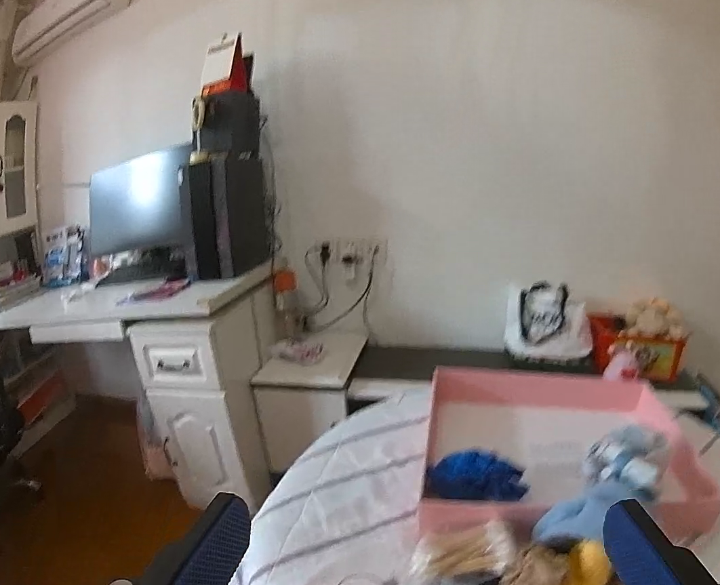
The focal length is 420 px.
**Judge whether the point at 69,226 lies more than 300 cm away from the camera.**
No.

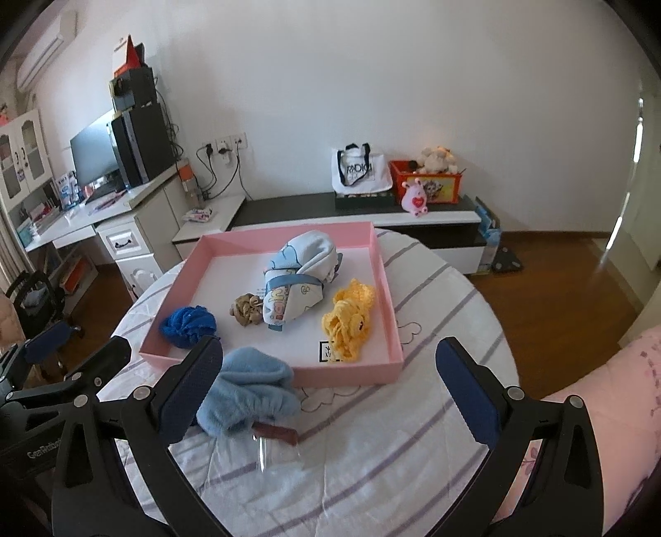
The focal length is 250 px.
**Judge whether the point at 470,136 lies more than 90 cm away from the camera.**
Yes.

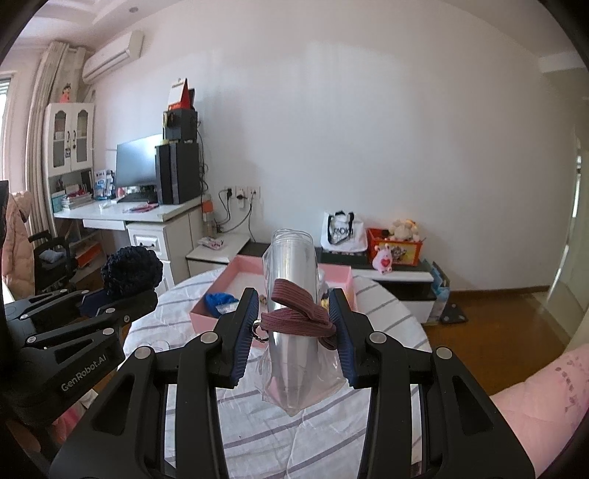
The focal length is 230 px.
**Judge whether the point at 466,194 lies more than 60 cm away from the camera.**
Yes.

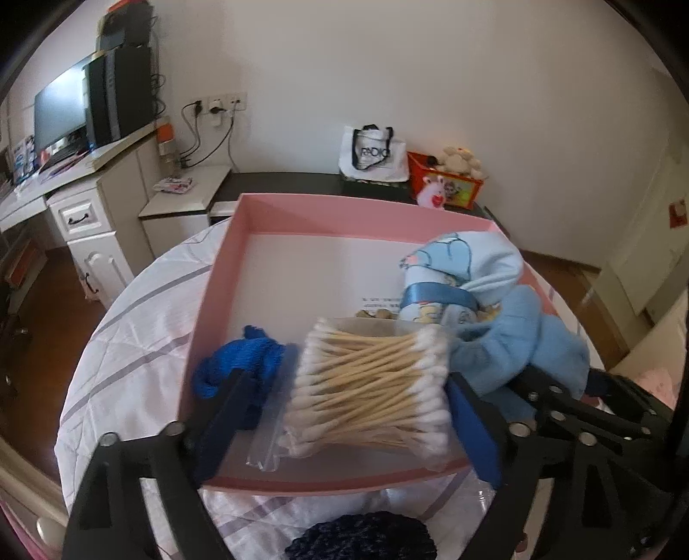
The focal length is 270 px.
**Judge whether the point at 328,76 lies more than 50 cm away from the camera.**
Yes.

